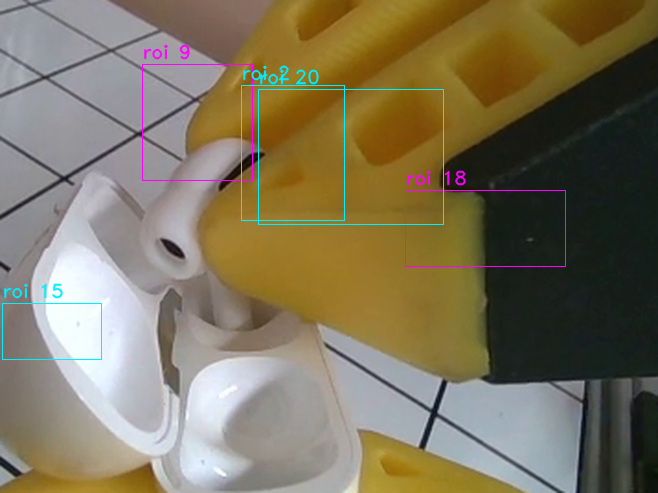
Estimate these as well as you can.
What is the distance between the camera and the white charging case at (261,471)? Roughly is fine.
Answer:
3 inches
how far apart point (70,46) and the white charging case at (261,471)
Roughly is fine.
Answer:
26 inches
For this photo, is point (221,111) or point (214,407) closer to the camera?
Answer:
point (214,407)
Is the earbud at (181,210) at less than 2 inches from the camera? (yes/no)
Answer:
no
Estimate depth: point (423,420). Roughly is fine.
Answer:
19 inches
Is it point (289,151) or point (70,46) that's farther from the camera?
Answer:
point (70,46)
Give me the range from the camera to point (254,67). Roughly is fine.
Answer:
4 inches
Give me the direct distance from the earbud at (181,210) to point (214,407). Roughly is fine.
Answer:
1 inch
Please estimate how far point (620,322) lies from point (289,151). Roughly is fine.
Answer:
2 inches
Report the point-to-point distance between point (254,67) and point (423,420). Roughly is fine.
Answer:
16 inches
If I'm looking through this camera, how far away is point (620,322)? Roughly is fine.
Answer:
4 inches
